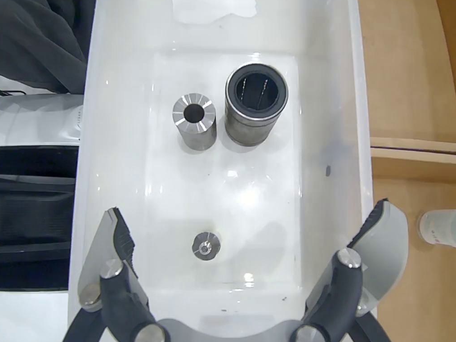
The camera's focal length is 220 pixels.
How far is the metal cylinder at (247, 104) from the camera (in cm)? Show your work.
Physical span ≈ 4.9 cm
Edge pixels: (225, 104), (285, 104)
Span in pixels = 285 - 225 = 60 px
Depth = focal length · physical span / span in pixels = 220 · 4.9 / 60 = 18.0 cm
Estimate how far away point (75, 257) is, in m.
0.130
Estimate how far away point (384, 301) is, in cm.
23.4
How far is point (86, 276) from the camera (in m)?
0.086
